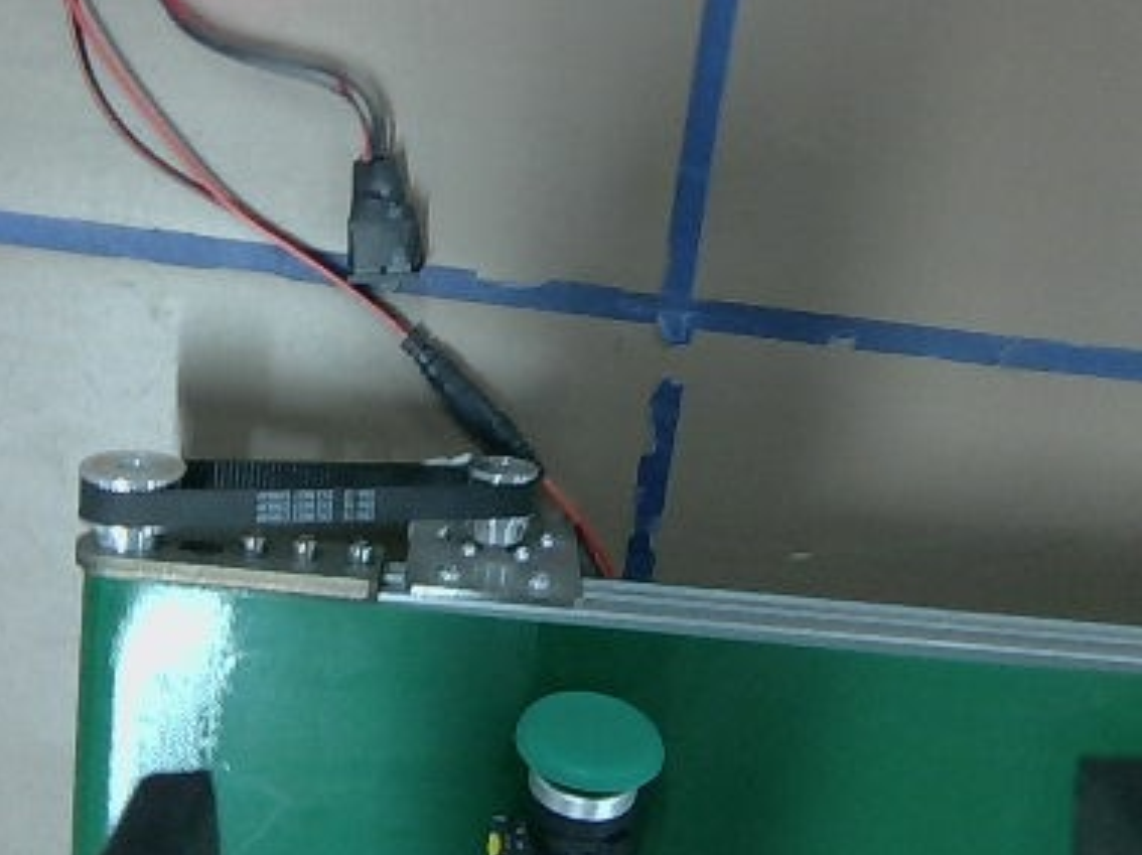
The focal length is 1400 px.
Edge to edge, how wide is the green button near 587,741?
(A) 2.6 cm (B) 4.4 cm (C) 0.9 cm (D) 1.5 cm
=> A
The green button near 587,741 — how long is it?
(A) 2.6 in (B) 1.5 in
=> B
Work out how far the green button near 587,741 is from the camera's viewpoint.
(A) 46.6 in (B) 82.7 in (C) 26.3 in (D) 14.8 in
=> D
